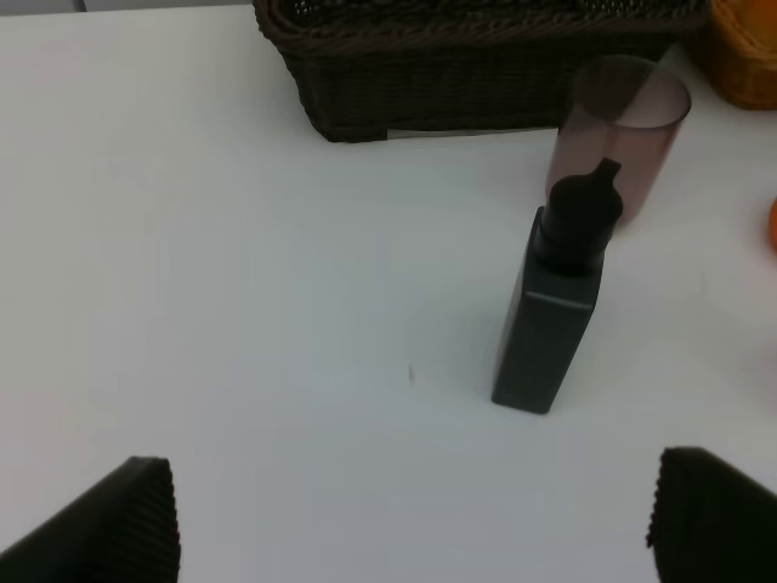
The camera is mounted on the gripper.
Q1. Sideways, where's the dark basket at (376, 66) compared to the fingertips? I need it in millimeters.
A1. I'd say 13 mm left.

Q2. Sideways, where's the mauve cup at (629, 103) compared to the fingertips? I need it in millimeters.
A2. I'd say 145 mm right.

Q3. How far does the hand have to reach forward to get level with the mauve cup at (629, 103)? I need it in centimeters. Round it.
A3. Approx. 37 cm.

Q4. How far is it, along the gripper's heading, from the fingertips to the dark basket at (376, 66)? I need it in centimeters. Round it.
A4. It's 39 cm.

